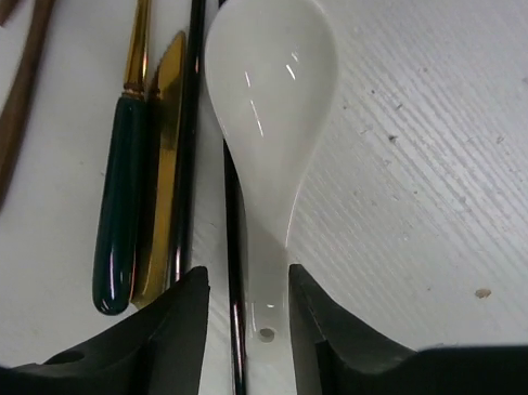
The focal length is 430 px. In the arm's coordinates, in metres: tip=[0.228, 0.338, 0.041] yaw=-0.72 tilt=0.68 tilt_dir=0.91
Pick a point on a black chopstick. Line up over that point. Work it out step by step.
Black chopstick: at (233, 281)
Spot straight below the gripper: (252, 261)
Gap right in the picture ≈ -0.007 m
Gap up in the picture ≈ -0.009 m
Picture right, in the arm's axes = (cos(yaw), sin(yaw)) = (cos(-0.72), sin(-0.72)) = (0.752, -0.659)
Picture up, in the arm's axes = (-sin(yaw), cos(yaw)) = (0.659, 0.752)
Move = gap right * picture right + gap up * picture up = -0.007 * (0.752, -0.659) + (-0.009) * (0.659, 0.752) = (-0.011, -0.002) m
Target = tip + move = (0.228, 0.338) + (-0.011, -0.002) = (0.217, 0.336) m
Distance to move = sqrt((-0.011)^2 + (-0.002)^2) = 0.011 m
Lined up before the move (within 0.02 m)? 0.011 < 0.02, so yes
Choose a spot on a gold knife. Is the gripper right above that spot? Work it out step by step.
Gold knife: at (161, 173)
Spot straight below the gripper: (252, 261)
Gap right in the picture ≈ -0.032 m
Gap up in the picture ≈ 0.034 m
Picture right, in the arm's axes = (cos(yaw), sin(yaw)) = (cos(-0.72), sin(-0.72)) = (0.752, -0.659)
Picture up, in the arm's axes = (-sin(yaw), cos(yaw)) = (0.659, 0.752)
Move = gap right * picture right + gap up * picture up = -0.032 * (0.752, -0.659) + 0.034 * (0.659, 0.752) = (-0.002, 0.047) m
Target = tip + move = (0.228, 0.338) + (-0.002, 0.047) = (0.226, 0.385) m
Distance to move = sqrt((-0.002)^2 + 0.047^2) = 0.047 m
Lined up (within 0.02 m)? 0.047 >= 0.02, so no
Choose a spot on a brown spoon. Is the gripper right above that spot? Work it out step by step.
Brown spoon: at (13, 119)
Spot straight below the gripper: (252, 261)
Gap right in the picture ≈ -0.085 m
Gap up in the picture ≈ 0.054 m
Picture right, in the arm's axes = (cos(yaw), sin(yaw)) = (cos(-0.72), sin(-0.72)) = (0.752, -0.659)
Picture up, in the arm's axes = (-sin(yaw), cos(yaw)) = (0.659, 0.752)
Move = gap right * picture right + gap up * picture up = -0.085 * (0.752, -0.659) + 0.054 * (0.659, 0.752) = (-0.028, 0.097) m
Target = tip + move = (0.228, 0.338) + (-0.028, 0.097) = (0.200, 0.435) m
Distance to move = sqrt((-0.028)^2 + 0.097^2) = 0.101 m
Lined up (within 0.02 m)? 0.101 >= 0.02, so no
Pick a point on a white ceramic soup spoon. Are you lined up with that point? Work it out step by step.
White ceramic soup spoon: at (266, 87)
Spot straight below the gripper: (252, 261)
Gap right in the picture ≈ 0.007 m
Gap up in the picture ≈ 0.063 m
Picture right, in the arm's axes = (cos(yaw), sin(yaw)) = (cos(-0.72), sin(-0.72)) = (0.752, -0.659)
Picture up, in the arm's axes = (-sin(yaw), cos(yaw)) = (0.659, 0.752)
Move = gap right * picture right + gap up * picture up = 0.007 * (0.752, -0.659) + 0.063 * (0.659, 0.752) = (0.047, 0.043) m
Target = tip + move = (0.228, 0.338) + (0.047, 0.043) = (0.275, 0.381) m
Distance to move = sqrt(0.047^2 + 0.043^2) = 0.064 m
Lined up (within 0.02 m)? 0.064 >= 0.02, so no
